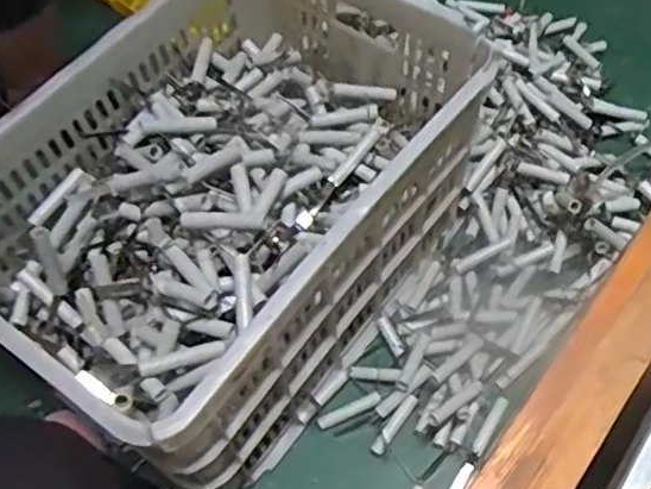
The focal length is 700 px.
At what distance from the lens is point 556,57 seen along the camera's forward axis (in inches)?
41.60

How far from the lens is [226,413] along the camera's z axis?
0.640 meters

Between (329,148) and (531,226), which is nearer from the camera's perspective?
(329,148)

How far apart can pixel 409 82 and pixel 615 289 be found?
407 millimetres

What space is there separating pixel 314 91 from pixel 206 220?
0.264 metres

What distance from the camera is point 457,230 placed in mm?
916

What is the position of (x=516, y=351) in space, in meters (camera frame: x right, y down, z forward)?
(0.228, 0.128, 0.818)

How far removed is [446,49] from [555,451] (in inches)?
18.18

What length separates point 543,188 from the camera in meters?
0.908

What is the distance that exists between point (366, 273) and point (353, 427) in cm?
18.6

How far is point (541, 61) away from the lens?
103.8 cm

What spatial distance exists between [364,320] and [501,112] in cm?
35.1

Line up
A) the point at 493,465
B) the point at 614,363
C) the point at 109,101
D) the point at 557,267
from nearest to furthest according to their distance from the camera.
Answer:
the point at 493,465
the point at 614,363
the point at 109,101
the point at 557,267

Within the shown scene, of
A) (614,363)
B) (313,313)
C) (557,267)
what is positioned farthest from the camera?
(557,267)

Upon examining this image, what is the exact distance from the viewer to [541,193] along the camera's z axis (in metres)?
0.908

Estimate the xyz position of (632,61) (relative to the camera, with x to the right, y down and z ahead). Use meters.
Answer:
(0.484, -0.286, 1.108)

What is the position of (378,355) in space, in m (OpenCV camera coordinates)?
(0.065, 0.136, 0.847)

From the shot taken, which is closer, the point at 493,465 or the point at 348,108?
the point at 493,465

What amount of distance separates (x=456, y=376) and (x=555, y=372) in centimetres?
29.3

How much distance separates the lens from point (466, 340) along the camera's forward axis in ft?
2.652

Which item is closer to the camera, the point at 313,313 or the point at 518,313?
the point at 313,313

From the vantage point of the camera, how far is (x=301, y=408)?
798mm

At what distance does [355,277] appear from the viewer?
72.1 cm
